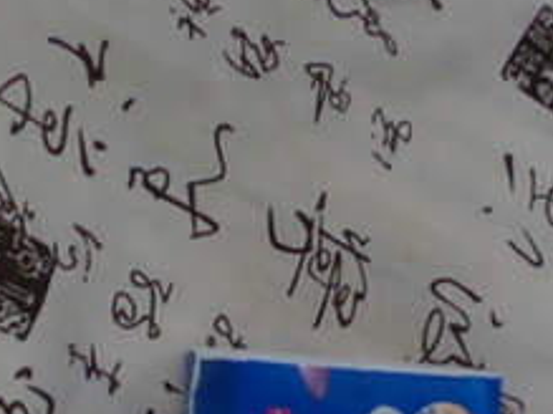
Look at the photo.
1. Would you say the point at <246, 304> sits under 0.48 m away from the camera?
yep
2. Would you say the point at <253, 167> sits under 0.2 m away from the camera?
nope
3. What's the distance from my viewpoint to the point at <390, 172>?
0.400 m
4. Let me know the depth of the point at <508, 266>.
0.413 m
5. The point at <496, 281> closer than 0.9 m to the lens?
yep
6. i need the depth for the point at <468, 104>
0.413 m
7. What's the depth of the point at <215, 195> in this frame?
0.376 m
